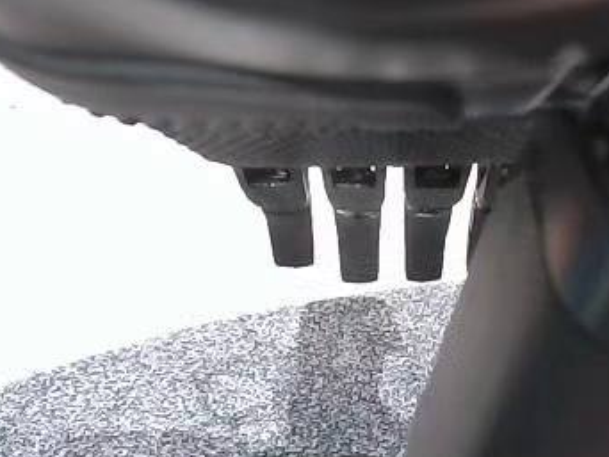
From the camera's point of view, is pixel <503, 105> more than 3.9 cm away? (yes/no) Yes.
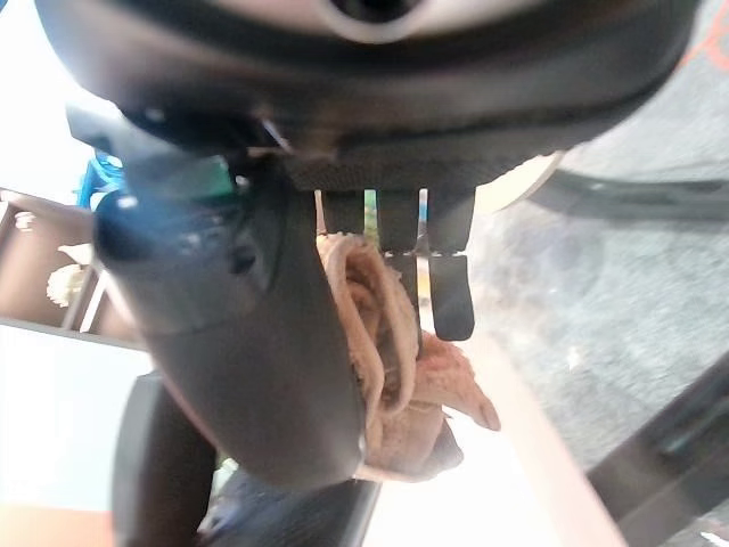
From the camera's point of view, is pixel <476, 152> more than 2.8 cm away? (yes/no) Yes.
